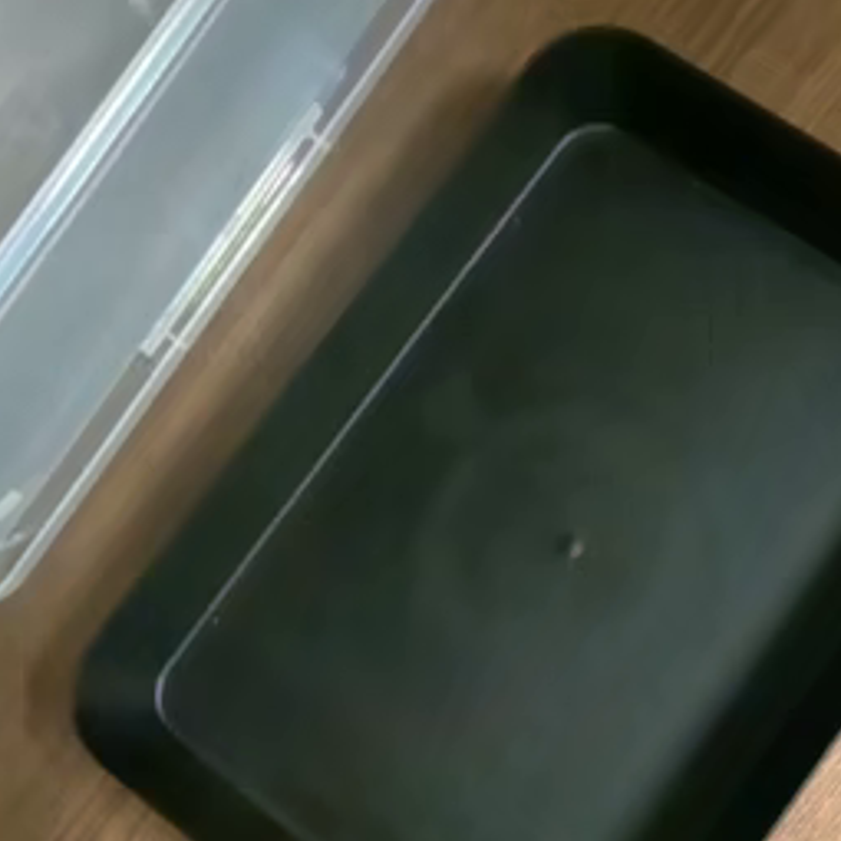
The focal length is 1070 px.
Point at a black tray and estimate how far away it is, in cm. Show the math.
Location: (489, 654)
Opposite edges: (315, 357), (835, 729)
Size in the image = √((835 - 315)² + (729 - 357)²) = 639 px
Physical size ≈ 19.4 cm
Depth = focal length × physical size / size in the image = 1070 × 19.4 / 639 = 32.5 cm
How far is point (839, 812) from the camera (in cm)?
32.0
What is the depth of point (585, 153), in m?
0.359
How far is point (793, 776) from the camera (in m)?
0.307
